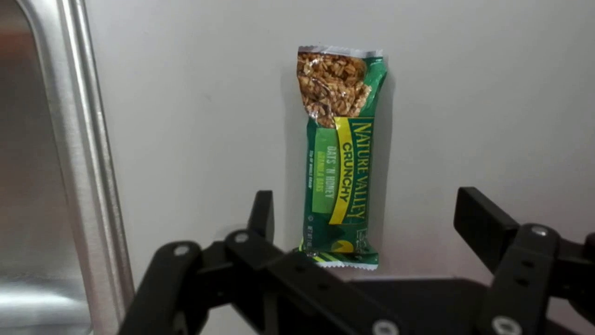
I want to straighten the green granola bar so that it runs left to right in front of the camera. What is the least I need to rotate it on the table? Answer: 90°
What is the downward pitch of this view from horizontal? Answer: 77°
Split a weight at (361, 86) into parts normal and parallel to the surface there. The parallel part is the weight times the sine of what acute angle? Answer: 30°
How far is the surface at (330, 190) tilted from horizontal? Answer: 8°
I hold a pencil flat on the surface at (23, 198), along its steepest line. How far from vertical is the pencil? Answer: 88°
